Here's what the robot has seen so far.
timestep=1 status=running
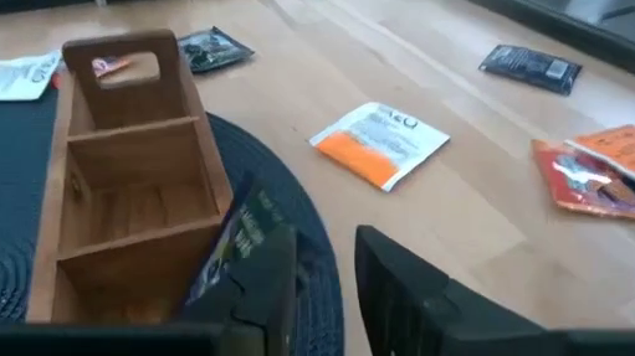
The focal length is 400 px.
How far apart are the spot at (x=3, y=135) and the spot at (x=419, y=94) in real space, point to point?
~12.5 in
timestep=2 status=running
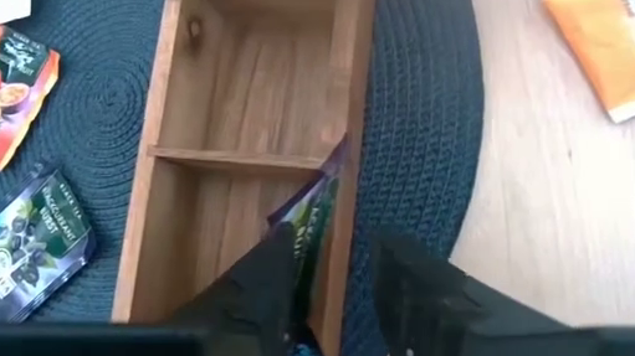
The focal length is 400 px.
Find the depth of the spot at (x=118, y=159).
~8.2 in
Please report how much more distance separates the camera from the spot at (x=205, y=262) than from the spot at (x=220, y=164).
~1.2 in
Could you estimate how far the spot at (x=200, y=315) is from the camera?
~2.3 in
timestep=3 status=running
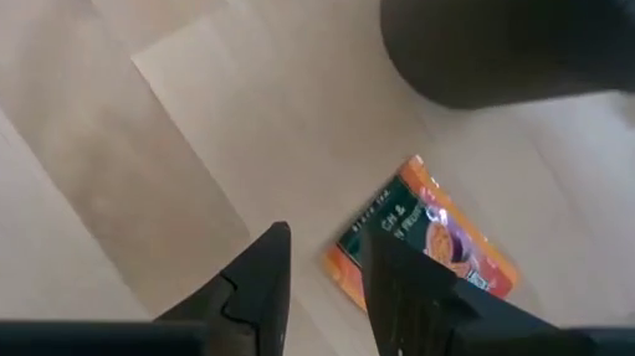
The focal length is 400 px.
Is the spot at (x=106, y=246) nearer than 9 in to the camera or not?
Yes
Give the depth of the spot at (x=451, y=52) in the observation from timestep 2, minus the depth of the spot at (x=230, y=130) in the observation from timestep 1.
-4.1 in
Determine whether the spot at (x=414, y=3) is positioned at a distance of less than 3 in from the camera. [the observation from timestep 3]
No
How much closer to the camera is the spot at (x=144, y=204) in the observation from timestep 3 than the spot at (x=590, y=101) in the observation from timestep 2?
0.9 in
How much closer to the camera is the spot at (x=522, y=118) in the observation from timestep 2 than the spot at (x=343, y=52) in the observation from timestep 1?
8.6 in
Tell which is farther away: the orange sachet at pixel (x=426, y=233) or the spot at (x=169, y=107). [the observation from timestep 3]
The orange sachet at pixel (x=426, y=233)
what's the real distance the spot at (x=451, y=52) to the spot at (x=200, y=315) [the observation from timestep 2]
~6.4 in
